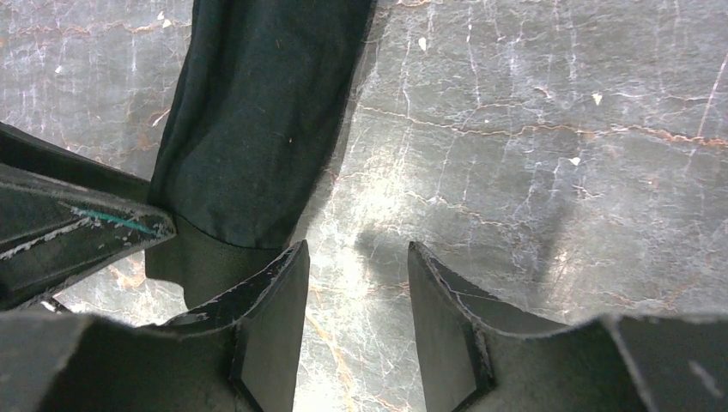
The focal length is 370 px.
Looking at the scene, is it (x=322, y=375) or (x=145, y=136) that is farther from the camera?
(x=145, y=136)

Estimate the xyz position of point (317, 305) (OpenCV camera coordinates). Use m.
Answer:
(-0.022, 0.049, 0.184)

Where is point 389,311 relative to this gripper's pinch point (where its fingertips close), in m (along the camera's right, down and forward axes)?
(0.014, 0.031, 0.020)

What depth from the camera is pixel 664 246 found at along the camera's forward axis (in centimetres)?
12.9

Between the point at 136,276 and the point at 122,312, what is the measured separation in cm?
2.8

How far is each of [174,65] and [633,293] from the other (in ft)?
0.838

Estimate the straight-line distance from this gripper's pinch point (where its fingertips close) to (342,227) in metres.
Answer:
0.031

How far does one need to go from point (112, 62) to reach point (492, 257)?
0.865 feet

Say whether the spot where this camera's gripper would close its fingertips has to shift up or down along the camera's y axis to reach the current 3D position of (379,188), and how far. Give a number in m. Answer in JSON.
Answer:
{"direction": "up", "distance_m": 0.025}

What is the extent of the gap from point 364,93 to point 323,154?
3.4 cm

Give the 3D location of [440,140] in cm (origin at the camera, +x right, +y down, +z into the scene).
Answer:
(3.4, -2.9, 16.0)

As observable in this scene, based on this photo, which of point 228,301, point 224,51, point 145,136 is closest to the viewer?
point 228,301

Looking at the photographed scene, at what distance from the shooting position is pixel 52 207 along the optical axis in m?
0.151

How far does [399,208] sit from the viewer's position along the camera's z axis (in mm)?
167

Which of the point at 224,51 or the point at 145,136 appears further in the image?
the point at 145,136

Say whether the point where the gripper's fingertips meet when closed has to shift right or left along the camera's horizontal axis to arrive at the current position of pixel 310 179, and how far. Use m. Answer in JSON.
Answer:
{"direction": "left", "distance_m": 0.023}

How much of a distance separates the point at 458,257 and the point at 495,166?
0.040 meters

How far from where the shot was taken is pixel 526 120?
146mm

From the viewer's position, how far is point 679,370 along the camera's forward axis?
0.103ft

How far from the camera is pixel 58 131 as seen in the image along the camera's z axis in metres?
0.266

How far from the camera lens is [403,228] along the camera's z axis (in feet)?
0.546

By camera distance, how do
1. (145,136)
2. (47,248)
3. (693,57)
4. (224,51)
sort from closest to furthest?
(693,57)
(47,248)
(224,51)
(145,136)

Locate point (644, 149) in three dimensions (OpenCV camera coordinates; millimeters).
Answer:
(101, -21, 131)

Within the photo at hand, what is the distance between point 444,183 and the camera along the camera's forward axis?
0.159 meters

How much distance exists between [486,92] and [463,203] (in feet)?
0.154

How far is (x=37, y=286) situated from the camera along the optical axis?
0.155 meters

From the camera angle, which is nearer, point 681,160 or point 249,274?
point 681,160
